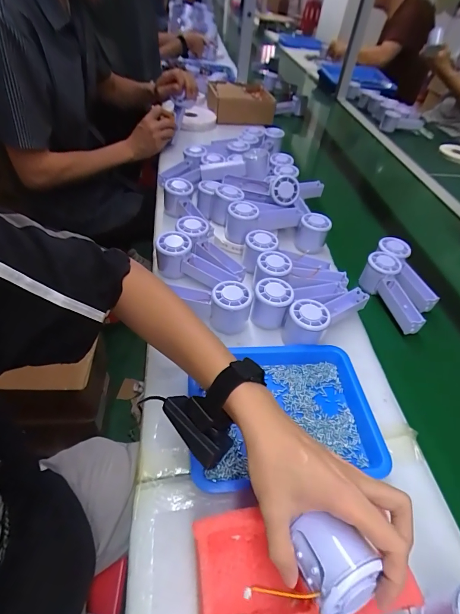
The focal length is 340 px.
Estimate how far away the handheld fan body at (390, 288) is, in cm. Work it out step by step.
Endpoints: (366, 260), (425, 323)
Physical span ~ 15.0 cm
Span in pixels = sqrt((425 - 366)**2 + (323 - 260)**2) = 86 px
Distance = focal length * physical span / span in pixels = 340 * 15.0 / 86 = 59.3 cm
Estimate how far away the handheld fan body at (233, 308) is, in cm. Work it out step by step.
Endpoints: (230, 281), (230, 335)
Physical span ~ 8.0 cm
Span in pixels = 335 - 281 = 54 px
Distance = focal length * physical span / span in pixels = 340 * 8.0 / 54 = 50.4 cm
